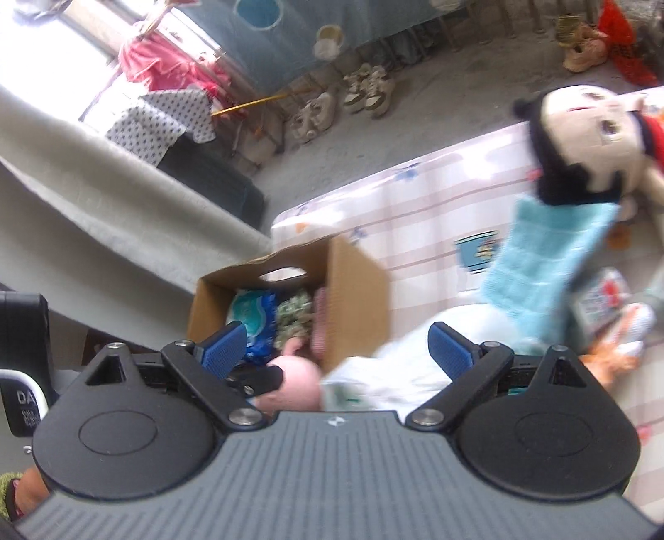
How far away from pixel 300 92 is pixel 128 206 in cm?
118.7

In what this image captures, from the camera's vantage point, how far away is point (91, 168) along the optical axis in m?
0.638

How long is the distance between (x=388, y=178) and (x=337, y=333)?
27.9 cm

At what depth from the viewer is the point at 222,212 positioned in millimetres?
1019

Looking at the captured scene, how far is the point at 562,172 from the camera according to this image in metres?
0.231

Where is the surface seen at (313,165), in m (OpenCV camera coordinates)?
(-0.107, -0.402, 1.363)

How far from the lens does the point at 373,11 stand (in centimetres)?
100.8

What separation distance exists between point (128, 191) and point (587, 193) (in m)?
0.997

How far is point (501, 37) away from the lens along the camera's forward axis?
101.2cm

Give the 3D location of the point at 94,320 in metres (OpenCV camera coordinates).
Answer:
(-0.695, 0.185, 0.680)

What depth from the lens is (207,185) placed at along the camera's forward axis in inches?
45.06

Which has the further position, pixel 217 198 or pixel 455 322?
pixel 217 198

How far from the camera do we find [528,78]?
0.866 meters

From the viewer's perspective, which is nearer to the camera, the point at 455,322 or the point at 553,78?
the point at 455,322

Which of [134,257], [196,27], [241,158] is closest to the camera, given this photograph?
[134,257]

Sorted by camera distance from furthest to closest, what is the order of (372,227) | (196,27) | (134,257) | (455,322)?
(196,27) → (134,257) → (372,227) → (455,322)

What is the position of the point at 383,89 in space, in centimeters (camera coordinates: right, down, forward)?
(19.6, -70.8, 119.1)

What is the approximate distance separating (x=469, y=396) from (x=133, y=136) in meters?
1.206

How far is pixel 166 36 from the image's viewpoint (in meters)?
1.184

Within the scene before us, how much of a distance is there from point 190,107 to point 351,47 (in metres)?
0.759

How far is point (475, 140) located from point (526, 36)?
1146mm

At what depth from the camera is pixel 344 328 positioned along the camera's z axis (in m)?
0.306

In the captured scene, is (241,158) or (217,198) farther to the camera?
(241,158)
